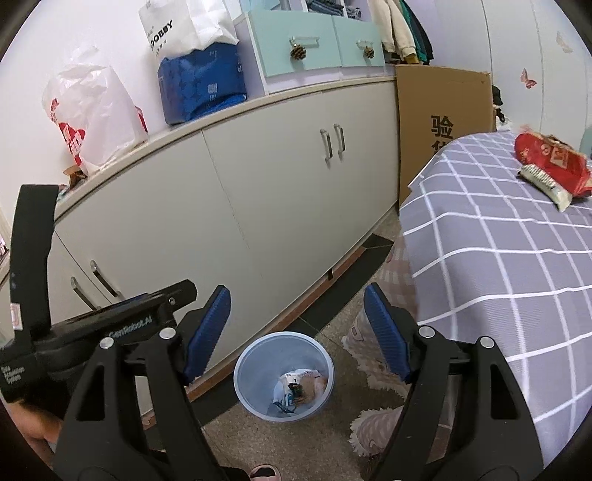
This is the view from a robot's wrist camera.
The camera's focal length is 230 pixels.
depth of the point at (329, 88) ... 23.9 in
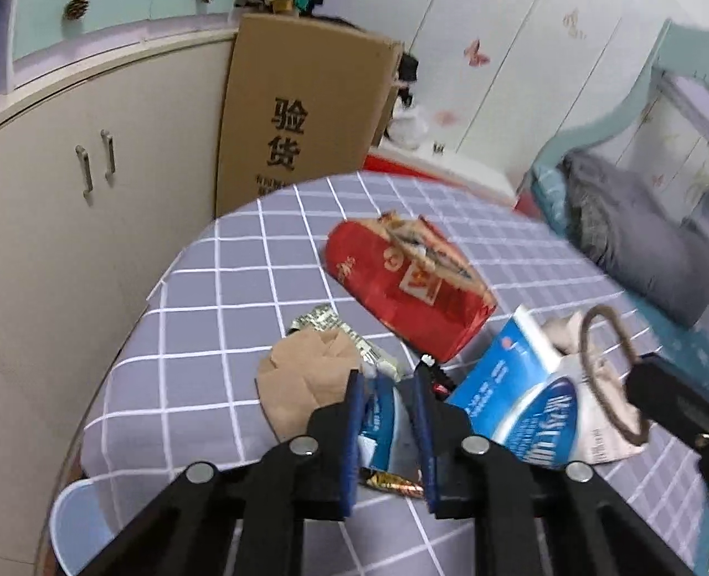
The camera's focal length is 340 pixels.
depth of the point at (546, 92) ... 47.5 in
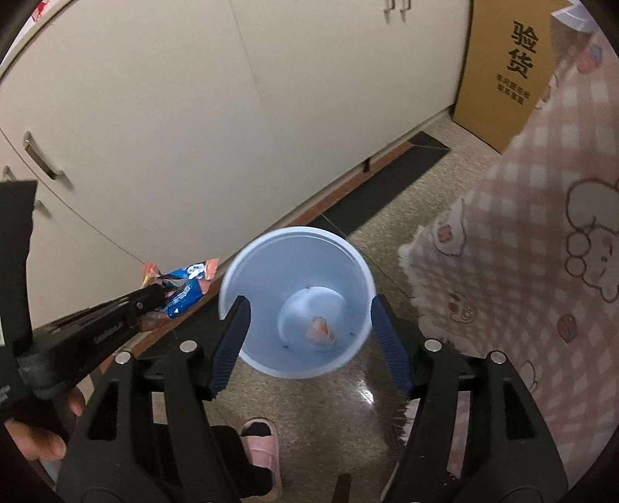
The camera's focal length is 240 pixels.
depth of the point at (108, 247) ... 13.0 in
